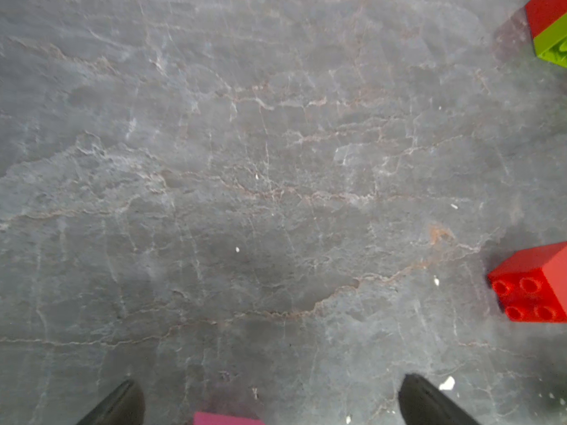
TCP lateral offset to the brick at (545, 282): right: 0.153 meters
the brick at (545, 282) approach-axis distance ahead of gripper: 0.065 meters
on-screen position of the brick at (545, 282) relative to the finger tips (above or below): above
